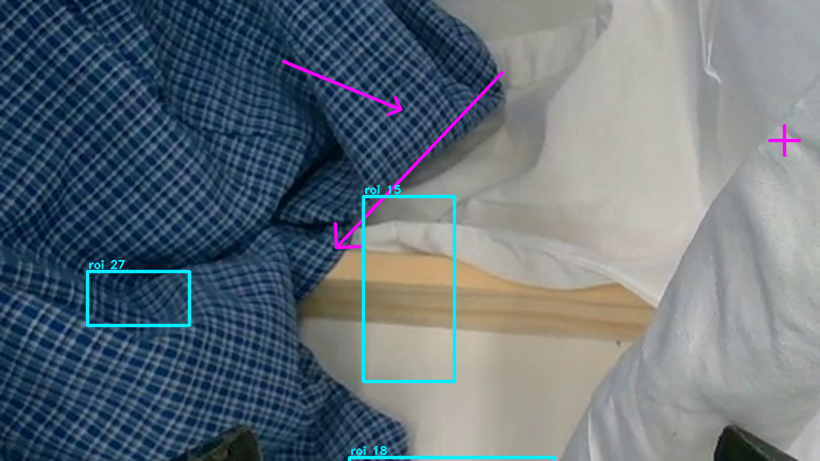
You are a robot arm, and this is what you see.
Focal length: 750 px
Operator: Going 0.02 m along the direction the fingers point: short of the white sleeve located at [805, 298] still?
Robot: no
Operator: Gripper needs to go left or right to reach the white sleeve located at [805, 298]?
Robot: right
